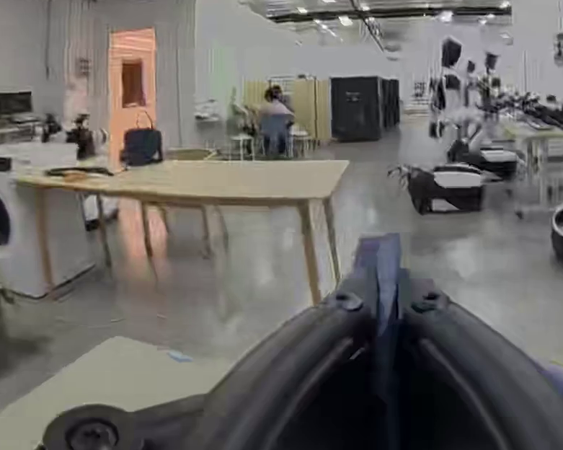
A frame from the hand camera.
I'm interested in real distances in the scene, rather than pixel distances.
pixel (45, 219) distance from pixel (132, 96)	5.38m
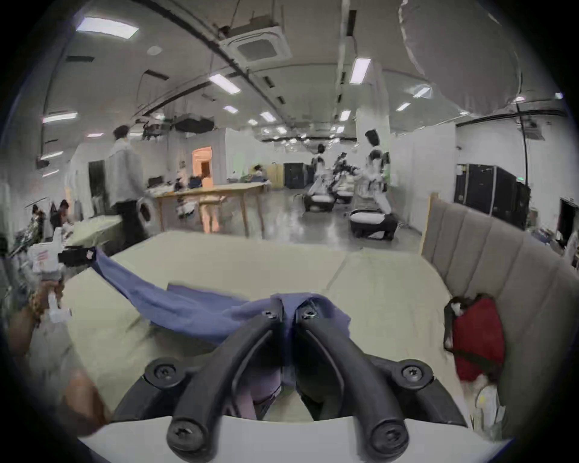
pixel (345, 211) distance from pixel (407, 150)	1.95m
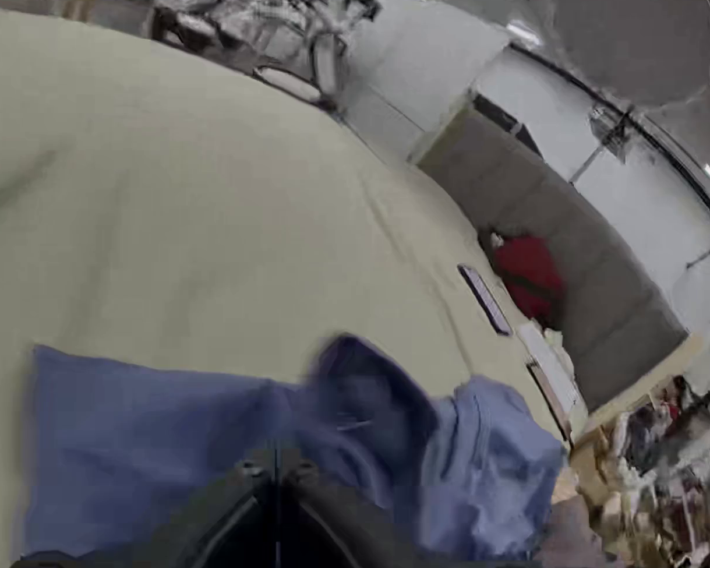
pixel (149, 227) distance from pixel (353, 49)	3.91m
